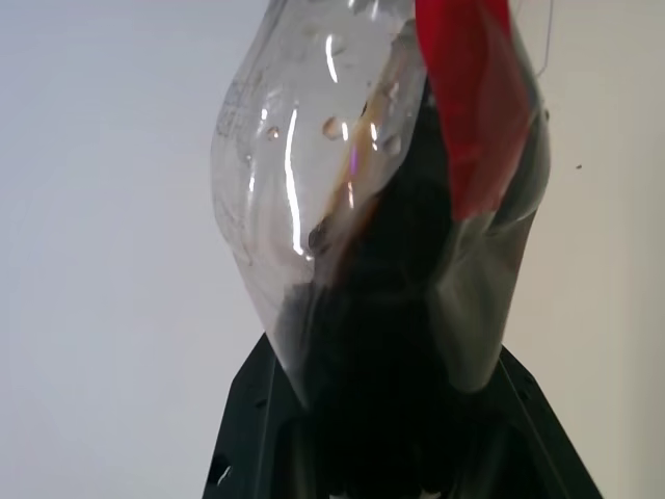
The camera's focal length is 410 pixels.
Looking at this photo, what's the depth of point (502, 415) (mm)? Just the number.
67

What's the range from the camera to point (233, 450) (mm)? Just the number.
59

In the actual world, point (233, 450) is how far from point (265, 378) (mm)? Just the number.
14

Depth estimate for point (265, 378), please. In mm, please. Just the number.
71

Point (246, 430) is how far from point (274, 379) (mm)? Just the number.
11

